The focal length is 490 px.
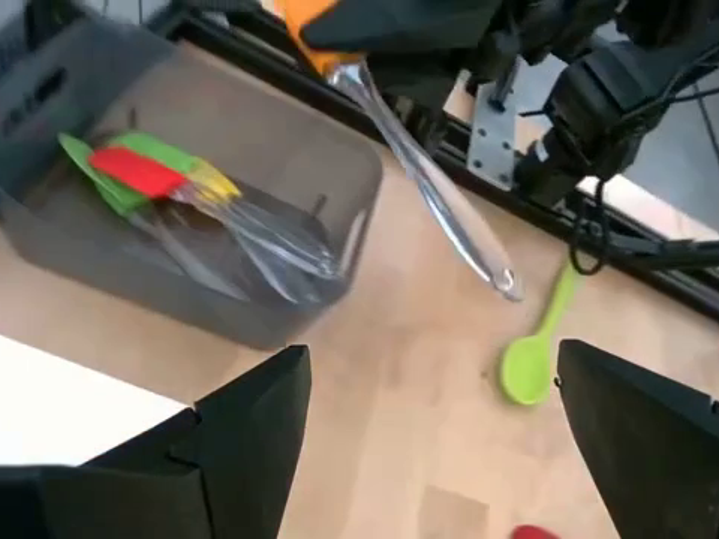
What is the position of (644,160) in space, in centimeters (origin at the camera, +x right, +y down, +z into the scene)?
(154.6, -58.9, 253.2)

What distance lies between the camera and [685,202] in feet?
8.091

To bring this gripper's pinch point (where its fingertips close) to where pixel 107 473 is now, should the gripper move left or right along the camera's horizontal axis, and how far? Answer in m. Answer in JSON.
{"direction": "left", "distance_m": 0.039}

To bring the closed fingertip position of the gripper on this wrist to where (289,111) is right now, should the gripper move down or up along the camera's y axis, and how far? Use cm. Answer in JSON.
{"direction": "up", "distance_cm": 12.4}

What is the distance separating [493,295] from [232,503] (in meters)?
0.367

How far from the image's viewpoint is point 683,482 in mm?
64

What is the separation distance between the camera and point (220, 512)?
6.5cm

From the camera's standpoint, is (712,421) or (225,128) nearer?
(712,421)

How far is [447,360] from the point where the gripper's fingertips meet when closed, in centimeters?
25.9

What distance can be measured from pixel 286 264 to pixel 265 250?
1.7cm

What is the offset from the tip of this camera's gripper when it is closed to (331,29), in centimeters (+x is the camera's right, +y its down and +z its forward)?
(-2.7, -11.5, 8.3)

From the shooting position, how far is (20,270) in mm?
280

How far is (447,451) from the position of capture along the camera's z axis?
1.048 ft

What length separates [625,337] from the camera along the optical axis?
45.0cm

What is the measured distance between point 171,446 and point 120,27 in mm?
315

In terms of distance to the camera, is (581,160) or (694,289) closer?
(581,160)

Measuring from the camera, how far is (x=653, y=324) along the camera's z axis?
0.478m

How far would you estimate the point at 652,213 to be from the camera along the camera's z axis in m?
0.584

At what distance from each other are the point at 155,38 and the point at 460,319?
28.6cm

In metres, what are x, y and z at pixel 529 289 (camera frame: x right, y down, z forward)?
(0.155, 0.018, 0.432)

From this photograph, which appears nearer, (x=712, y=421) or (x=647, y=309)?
(x=712, y=421)

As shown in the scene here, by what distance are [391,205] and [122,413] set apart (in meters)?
0.282

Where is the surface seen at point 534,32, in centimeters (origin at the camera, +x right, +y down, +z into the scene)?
(8.6, -11.7, 23.4)

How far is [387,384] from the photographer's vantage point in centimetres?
32.9

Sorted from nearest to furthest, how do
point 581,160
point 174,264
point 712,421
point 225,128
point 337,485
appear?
point 712,421
point 337,485
point 174,264
point 225,128
point 581,160

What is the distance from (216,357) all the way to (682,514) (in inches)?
10.50

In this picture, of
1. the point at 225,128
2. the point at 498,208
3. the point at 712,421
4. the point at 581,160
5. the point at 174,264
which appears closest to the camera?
the point at 712,421
